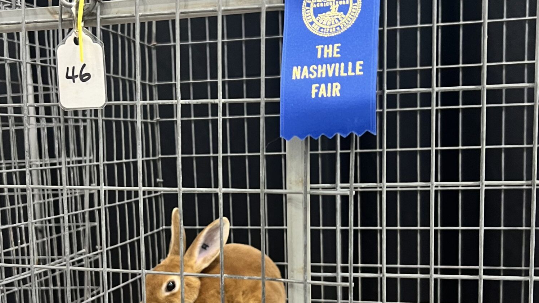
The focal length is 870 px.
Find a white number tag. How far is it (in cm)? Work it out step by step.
Position in the image: (81, 74)
Edge pixels: (82, 29), (82, 107)
Span in pixels = 107 − 29 = 78 px
Physical span ≈ 4.3 cm
Depth = focal length × physical span ÷ span in pixels = 870 × 4.3 ÷ 78 = 48.0 cm
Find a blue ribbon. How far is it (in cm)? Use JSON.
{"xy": [331, 2], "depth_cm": 43.1}
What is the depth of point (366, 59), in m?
0.42
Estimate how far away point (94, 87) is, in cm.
47.9
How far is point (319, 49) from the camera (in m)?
0.43
